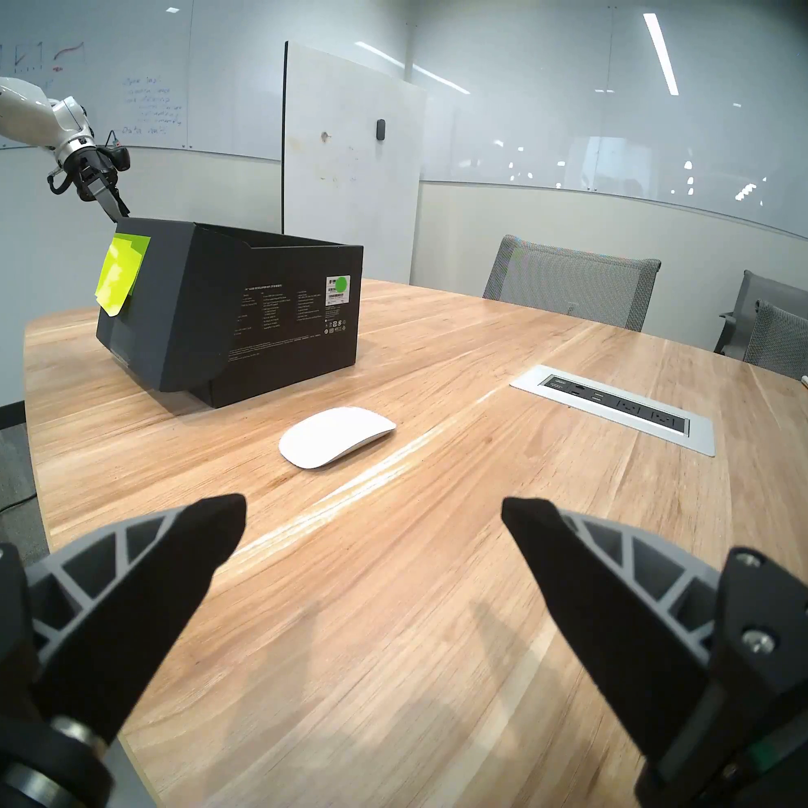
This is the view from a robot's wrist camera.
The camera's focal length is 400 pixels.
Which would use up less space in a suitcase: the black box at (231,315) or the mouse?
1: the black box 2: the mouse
2: the mouse

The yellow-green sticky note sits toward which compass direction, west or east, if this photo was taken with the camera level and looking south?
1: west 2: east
2: east

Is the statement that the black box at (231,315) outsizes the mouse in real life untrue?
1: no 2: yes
1: no

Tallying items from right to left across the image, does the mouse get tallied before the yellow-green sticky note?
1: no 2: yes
2: yes

